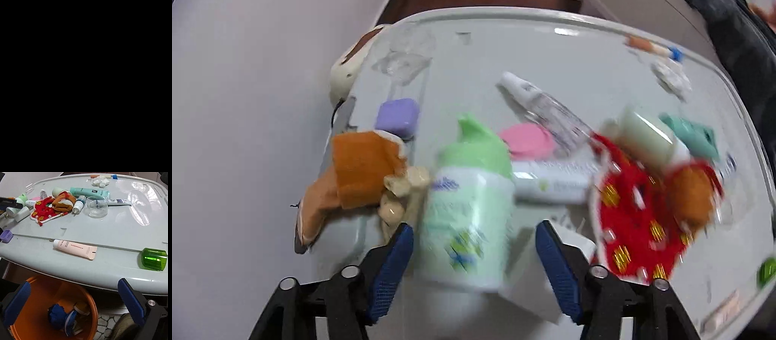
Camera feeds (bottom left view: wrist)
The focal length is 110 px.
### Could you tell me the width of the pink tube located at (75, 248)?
around 2.2cm

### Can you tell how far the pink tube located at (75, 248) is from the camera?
around 18.9cm

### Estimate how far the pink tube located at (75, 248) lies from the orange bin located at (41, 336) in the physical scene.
around 32.6cm

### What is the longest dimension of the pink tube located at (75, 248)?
around 8.0cm

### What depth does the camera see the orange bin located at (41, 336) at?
around 26.9cm

